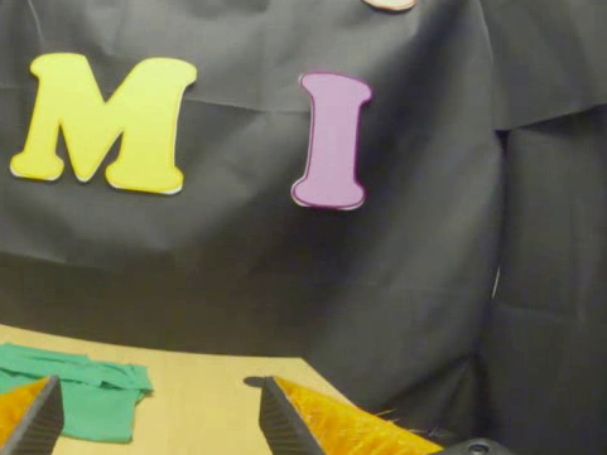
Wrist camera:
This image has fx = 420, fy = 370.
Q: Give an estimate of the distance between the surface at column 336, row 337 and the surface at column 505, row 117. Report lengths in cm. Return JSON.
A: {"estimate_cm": 68.4}
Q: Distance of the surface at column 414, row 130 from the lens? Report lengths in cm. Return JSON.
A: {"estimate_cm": 85.3}
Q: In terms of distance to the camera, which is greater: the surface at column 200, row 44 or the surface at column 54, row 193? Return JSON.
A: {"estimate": "surface at column 200, row 44"}
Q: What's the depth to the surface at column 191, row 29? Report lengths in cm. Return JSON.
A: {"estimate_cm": 74.2}
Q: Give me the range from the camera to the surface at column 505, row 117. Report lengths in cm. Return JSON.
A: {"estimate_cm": 84.9}
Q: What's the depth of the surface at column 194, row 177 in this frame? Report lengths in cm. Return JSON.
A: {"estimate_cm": 72.6}
